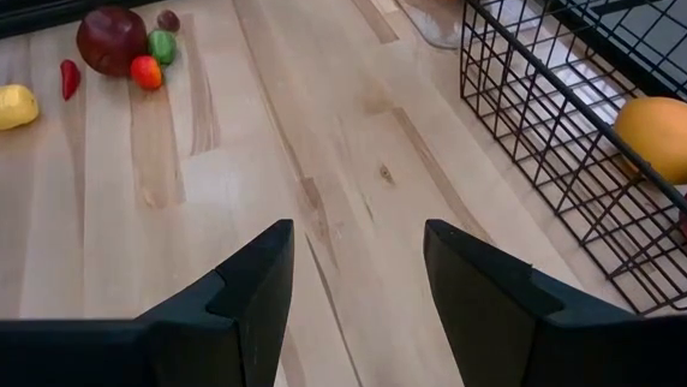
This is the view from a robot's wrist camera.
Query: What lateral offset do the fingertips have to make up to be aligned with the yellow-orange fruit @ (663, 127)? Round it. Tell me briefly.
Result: Something like 24cm to the right.
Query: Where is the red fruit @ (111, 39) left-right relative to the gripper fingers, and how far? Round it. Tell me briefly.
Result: Approximately 24cm to the left.
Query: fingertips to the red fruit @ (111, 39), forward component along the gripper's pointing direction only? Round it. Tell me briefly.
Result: Roughly 32cm ahead of the tips.
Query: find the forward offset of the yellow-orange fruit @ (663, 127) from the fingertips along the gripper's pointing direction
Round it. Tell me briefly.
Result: 19cm more.
